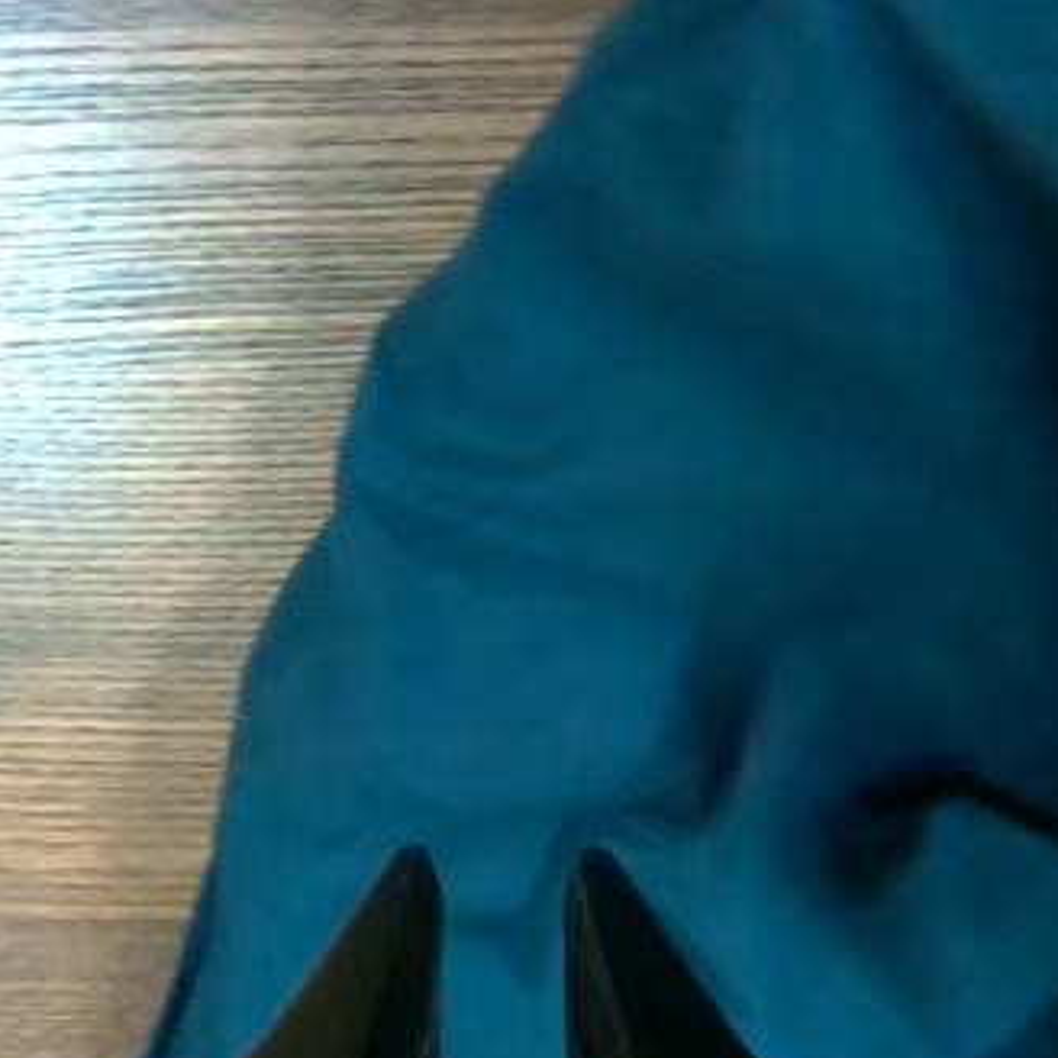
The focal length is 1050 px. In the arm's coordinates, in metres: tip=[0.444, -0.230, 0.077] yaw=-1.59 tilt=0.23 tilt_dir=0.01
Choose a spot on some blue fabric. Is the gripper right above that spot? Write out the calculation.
Blue fabric: at (920, 572)
Going straight down, the gripper lands at: (510, 618)
Gap right in the image ≈ 0.070 m
Gap up in the image ≈ 0.007 m
Image right, in the arm's axes = (cos(yaw), sin(yaw)) = (cos(-1.59), sin(-1.59)) = (-0.019, -1.000)
Image up, in the arm's axes = (-sin(yaw), cos(yaw)) = (1.000, -0.019)
Move = gap right × image right + gap up × image up = 0.070 × (-0.019, -1.000) + 0.007 × (1.000, -0.019) = (0.006, -0.070) m
Goal = tip + move = (0.444, -0.230) + (0.006, -0.070) = (0.450, -0.300) m
Distance to move = √(0.006² + (-0.070)²) = 0.070 m
Lined up (within 0.02 m)? 0.070 ≥ 0.02, so no
